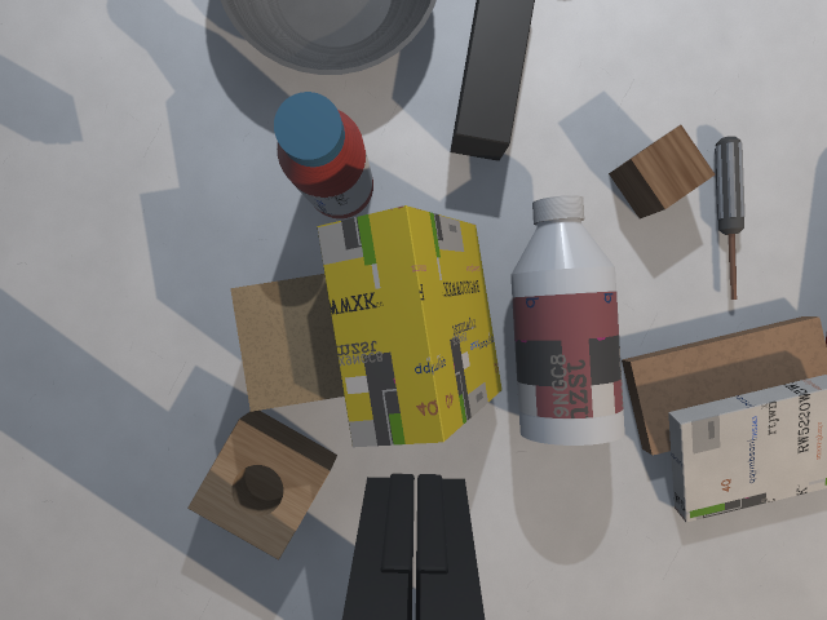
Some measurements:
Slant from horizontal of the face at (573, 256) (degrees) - 32 degrees
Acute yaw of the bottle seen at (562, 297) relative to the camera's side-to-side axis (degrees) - 87 degrees
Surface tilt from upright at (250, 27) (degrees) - 34 degrees
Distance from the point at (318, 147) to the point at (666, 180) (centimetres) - 21 cm
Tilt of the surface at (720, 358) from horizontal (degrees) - 0 degrees
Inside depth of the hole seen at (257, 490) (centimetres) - 3 cm
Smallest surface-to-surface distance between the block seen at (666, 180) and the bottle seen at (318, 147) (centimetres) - 16 cm
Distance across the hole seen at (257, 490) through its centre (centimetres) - 3 cm
